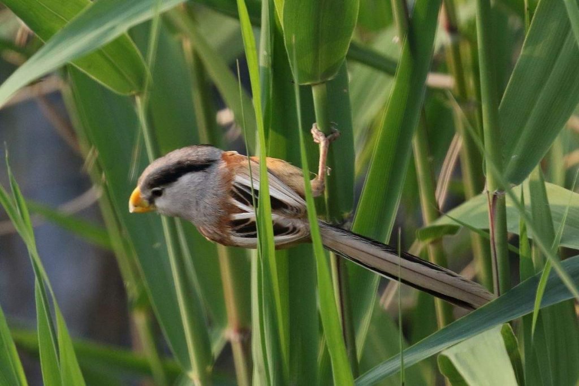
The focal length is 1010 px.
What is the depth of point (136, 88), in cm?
43.4
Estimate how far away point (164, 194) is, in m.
0.462
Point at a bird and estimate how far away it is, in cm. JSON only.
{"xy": [233, 213], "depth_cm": 45.8}
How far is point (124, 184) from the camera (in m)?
0.499
